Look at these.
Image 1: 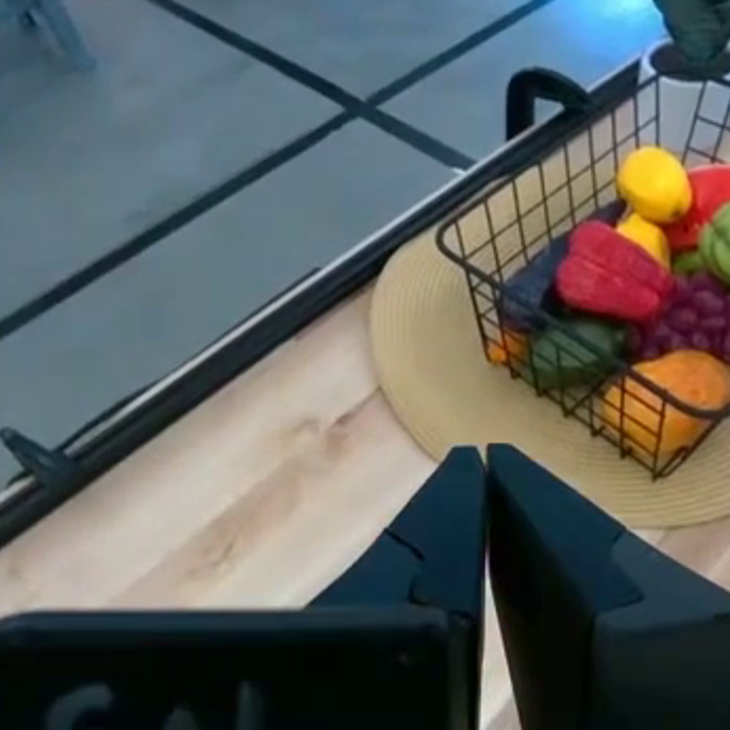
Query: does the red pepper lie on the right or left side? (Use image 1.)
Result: Right.
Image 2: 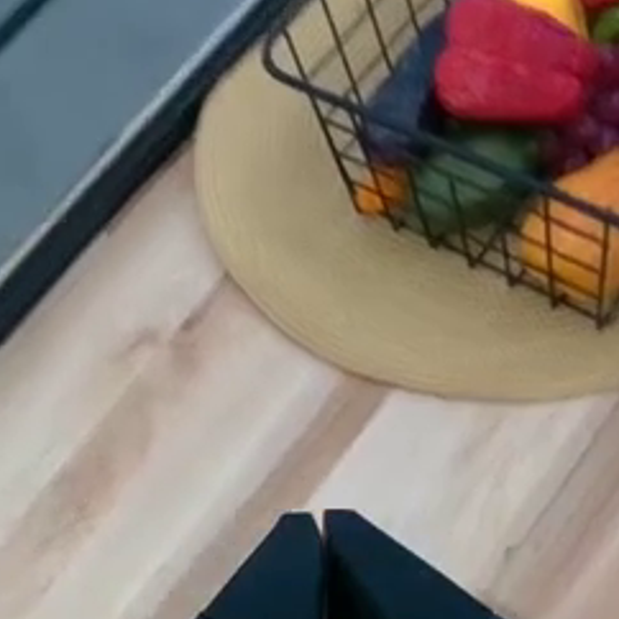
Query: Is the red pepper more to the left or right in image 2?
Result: Right.
